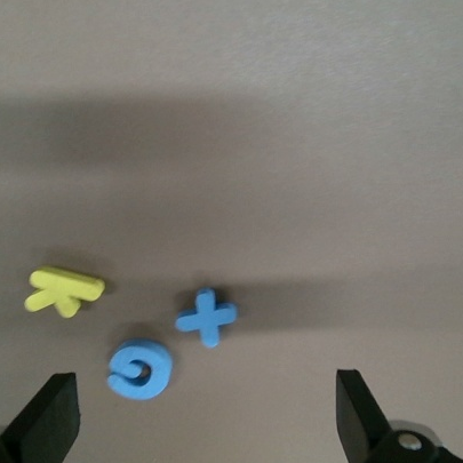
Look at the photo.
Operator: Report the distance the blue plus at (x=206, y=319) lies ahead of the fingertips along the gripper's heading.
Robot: Roughly 5.6 centimetres ahead of the tips.
